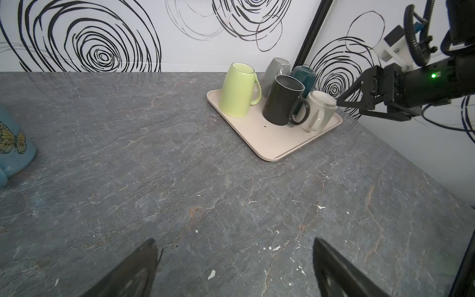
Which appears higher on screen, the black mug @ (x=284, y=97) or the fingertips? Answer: the black mug @ (x=284, y=97)
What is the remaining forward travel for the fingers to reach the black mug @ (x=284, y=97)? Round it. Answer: ~36 cm
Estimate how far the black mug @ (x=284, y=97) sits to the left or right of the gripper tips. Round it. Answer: right by 12 cm
